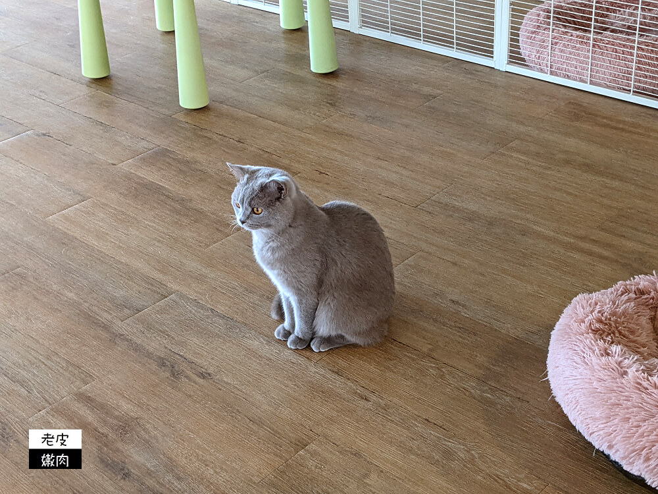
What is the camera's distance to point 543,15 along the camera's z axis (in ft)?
8.41

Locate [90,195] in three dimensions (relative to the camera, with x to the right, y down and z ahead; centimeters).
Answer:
(-66, -14, 210)

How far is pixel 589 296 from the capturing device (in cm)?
143

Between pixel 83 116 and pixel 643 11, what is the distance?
194cm

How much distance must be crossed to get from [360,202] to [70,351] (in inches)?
32.5

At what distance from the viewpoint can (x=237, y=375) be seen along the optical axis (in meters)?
1.48

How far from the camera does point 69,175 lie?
86.8 inches

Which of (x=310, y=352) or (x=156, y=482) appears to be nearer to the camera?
(x=156, y=482)

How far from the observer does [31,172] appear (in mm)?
2232

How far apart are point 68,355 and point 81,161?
896 millimetres

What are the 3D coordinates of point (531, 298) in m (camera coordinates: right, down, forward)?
(0.43, 0.11, 1.62)

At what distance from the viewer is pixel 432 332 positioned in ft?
5.09

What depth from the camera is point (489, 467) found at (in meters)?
1.25

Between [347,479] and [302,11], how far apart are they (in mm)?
2262

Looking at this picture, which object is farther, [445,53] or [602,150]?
[445,53]

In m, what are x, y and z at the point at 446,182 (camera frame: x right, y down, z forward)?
(0.32, -0.17, 2.06)

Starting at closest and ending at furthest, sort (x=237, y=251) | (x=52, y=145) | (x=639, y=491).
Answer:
(x=639, y=491) < (x=237, y=251) < (x=52, y=145)

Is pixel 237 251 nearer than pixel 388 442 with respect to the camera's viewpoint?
No

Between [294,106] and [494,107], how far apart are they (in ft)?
2.12

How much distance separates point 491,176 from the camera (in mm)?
2064

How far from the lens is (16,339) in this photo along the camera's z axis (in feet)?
5.23

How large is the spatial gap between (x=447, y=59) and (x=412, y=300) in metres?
1.39

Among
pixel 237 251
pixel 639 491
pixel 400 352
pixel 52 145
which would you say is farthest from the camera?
pixel 52 145
